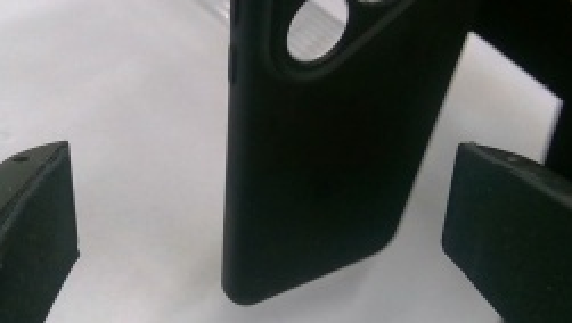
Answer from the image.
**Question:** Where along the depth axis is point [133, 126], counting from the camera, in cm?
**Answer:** 24.5 cm

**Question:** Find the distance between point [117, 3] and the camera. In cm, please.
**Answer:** 29.2 cm

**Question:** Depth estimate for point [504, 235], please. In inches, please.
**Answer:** 3.2 in

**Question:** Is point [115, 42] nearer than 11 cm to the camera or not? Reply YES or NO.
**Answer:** NO

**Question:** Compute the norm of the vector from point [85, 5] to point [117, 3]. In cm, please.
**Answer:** 2.1 cm

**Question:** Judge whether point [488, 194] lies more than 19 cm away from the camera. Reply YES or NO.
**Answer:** NO

